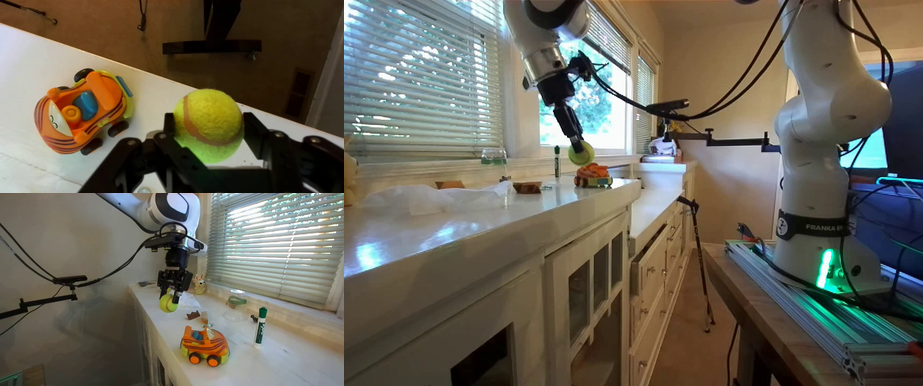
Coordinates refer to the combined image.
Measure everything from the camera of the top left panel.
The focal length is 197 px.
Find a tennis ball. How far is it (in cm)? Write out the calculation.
Location: (209, 120)
Endpoints: (206, 88), (211, 163)
Apparent size = √((211 - 206)² + (163 - 88)²) = 75 px
Physical size ≈ 6.0 cm
Depth = focal length · physical size / apparent size = 197 · 6.0 / 75 = 15.8 cm
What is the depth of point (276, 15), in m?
1.351
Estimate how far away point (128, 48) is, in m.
1.409
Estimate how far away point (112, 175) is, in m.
0.089
